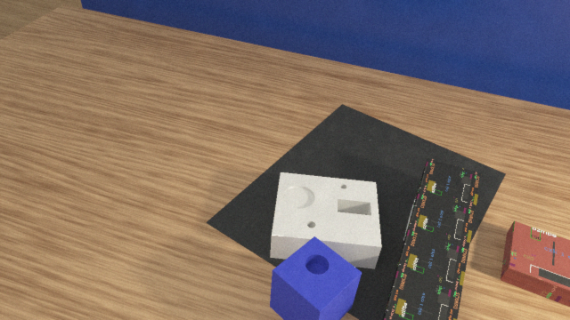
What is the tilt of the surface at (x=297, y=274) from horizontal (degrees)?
0 degrees

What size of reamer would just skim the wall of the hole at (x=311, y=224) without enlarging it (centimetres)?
1.0 cm

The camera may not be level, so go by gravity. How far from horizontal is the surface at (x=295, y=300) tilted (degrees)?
90 degrees

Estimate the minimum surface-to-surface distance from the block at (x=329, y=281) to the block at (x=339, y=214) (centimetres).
1.6 cm

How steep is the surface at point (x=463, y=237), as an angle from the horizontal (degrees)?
9 degrees

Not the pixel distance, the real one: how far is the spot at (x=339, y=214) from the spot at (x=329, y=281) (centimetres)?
11.7 cm

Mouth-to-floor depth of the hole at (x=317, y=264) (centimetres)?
1.6 cm

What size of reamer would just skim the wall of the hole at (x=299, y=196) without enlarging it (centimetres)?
4.0 cm

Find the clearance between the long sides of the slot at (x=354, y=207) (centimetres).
2.2 cm

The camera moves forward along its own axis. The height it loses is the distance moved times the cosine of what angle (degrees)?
49 degrees

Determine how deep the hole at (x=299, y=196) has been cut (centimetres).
0.4 cm

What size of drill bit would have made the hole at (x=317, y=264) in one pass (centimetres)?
2.5 cm

